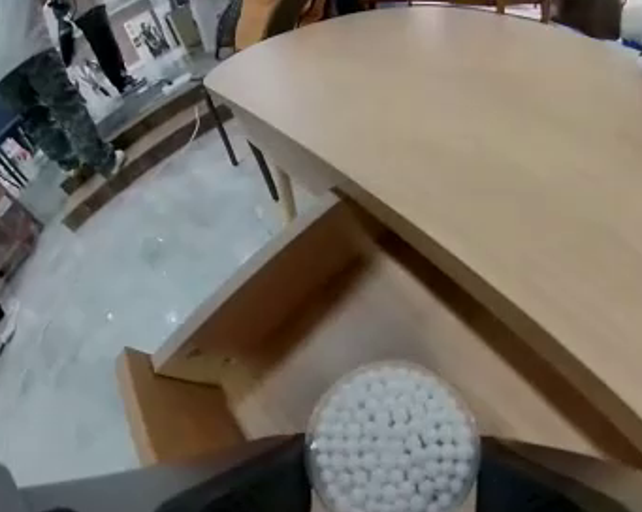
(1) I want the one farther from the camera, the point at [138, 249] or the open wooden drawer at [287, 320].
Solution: the point at [138, 249]
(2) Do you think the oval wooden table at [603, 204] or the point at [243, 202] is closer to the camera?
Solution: the oval wooden table at [603, 204]
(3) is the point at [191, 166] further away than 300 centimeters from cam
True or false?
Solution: false
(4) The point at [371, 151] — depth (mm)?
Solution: about 159 millimeters
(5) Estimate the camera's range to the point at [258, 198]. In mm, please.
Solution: about 1013 millimeters
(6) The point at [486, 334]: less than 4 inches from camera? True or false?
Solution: false
